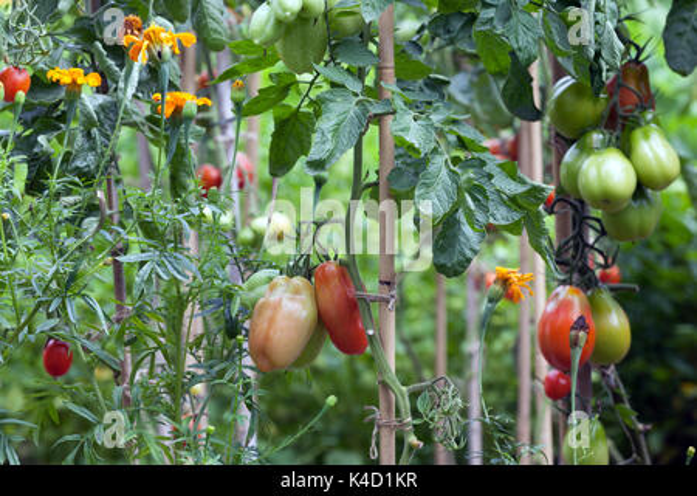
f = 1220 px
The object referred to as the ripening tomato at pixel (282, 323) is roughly 0.083m long.
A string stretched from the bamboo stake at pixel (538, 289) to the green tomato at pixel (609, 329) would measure 0.216m.
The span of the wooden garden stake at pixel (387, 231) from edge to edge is 0.011m.
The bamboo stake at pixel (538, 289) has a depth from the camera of 1.522m.
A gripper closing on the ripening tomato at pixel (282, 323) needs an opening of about 0.053m.
